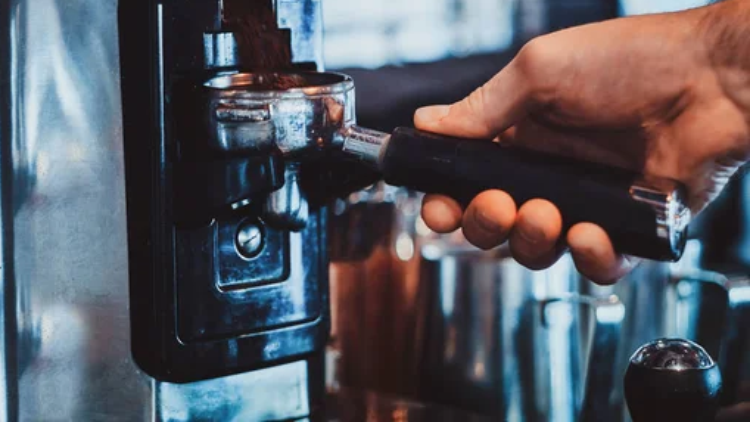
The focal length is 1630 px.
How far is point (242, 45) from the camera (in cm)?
78.9
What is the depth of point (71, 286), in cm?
78.8
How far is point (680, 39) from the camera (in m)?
0.816
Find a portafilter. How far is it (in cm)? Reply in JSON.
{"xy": [438, 160], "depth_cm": 72.7}
